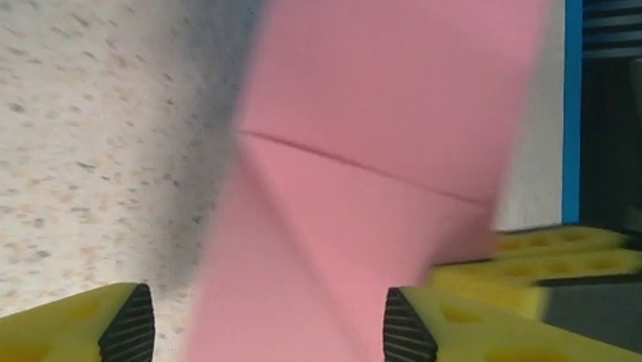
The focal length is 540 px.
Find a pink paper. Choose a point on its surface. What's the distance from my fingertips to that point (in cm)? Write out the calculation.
Where the fingertips would meet: pixel (268, 310), depth: about 9.3 cm
Pink paper: pixel (378, 121), depth: about 18.2 cm
Ahead = object depth - fingertip depth = 18.2 - 9.3 = 8.9 cm
Right of the fingertips: about 3.9 cm
Down from the fingertips: about -3.1 cm
Total distance = sqrt(ahead^2 + right^2 + down^2) = sqrt(8.9^2 + 3.9^2 + (-3.1)^2) = 10.2 cm
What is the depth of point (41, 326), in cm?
7.2
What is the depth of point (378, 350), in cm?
18.6
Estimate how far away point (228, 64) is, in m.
0.25
